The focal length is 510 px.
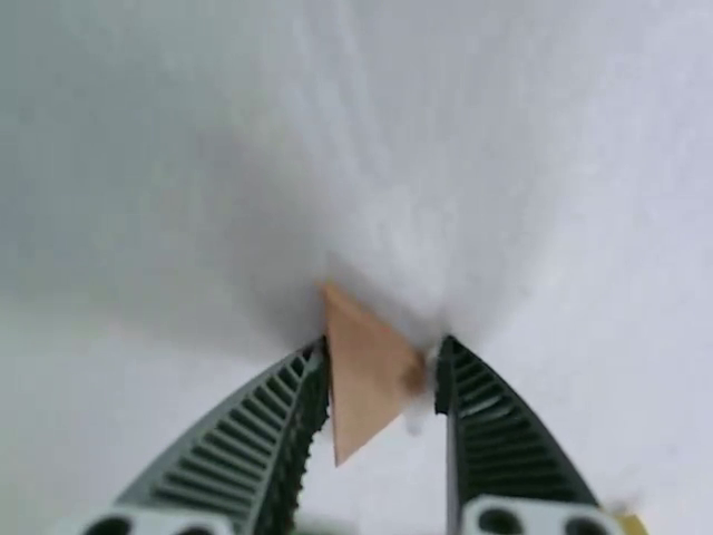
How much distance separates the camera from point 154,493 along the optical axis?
0.082 metres

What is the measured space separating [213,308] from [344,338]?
34 mm

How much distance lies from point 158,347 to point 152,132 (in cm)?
5.8

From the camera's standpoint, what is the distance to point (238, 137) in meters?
0.107

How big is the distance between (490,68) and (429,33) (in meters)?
0.014

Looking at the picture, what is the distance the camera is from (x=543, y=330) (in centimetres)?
13.1

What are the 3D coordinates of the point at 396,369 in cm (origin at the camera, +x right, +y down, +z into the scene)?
(1.3, 2.8, 13.2)

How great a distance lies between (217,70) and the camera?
0.331 ft

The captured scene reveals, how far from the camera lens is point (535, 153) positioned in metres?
0.109

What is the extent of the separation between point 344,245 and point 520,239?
41 mm

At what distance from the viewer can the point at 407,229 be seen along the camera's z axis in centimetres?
11.7

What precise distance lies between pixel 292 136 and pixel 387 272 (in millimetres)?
39

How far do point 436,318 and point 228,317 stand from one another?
0.174ft

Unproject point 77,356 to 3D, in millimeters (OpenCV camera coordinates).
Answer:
(-72, 25, 136)

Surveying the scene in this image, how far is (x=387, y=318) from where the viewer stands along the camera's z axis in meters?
0.129

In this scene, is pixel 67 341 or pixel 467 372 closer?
pixel 467 372

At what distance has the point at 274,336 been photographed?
132 mm

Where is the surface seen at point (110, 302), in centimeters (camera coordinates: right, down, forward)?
(-5.9, 1.0, 12.8)

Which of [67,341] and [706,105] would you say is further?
[67,341]

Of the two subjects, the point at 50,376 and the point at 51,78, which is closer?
the point at 51,78

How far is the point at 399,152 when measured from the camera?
0.109 metres
